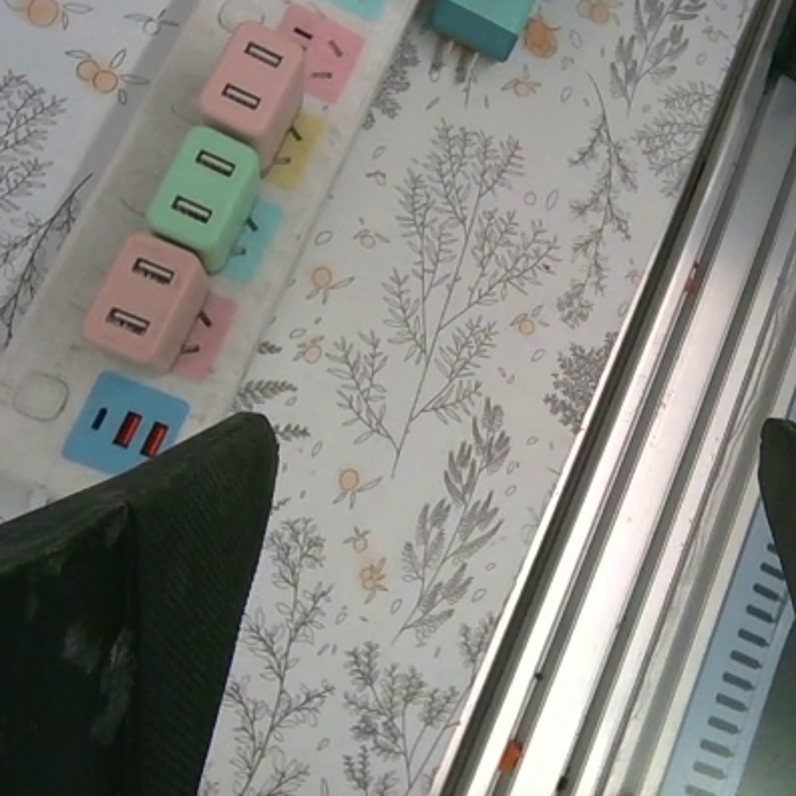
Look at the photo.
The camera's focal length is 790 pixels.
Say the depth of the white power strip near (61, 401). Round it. 28 cm.
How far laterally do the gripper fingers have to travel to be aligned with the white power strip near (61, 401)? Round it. 16 cm to the left.
